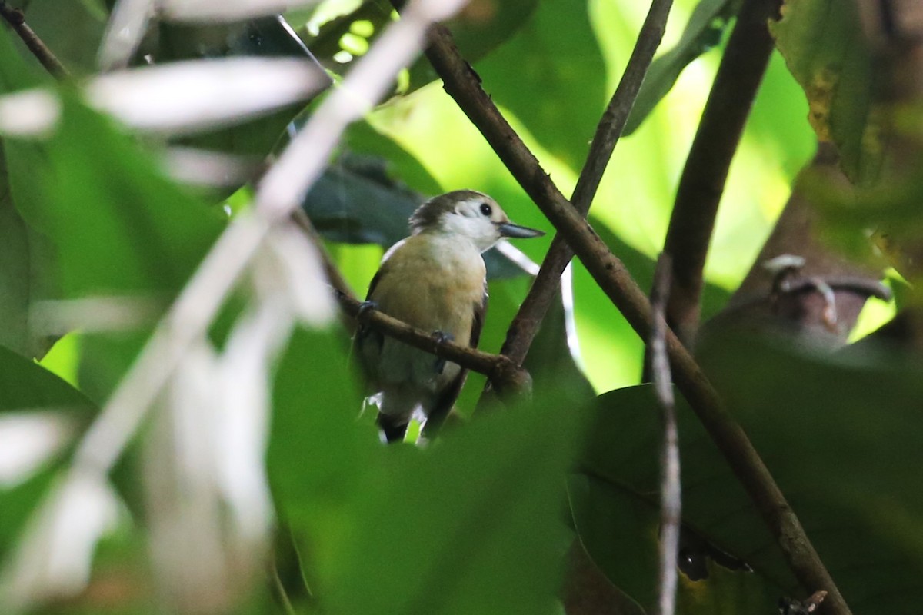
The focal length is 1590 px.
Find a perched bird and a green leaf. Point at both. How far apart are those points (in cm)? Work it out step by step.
Perched bird: pixel (432, 304), depth ≈ 79.2 cm
Green leaf: pixel (378, 195), depth ≈ 70.9 cm
Offset in the image plane ≈ 5.3 cm
Depth offset = 79.2 - 70.9 = 8.3 cm
Total distance = √(offset in the image plane² + depth offset²) = √(5.3² + 8.3²) = 9.8 cm
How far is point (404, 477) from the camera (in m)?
0.361
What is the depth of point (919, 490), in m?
0.450
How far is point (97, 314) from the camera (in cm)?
36.0
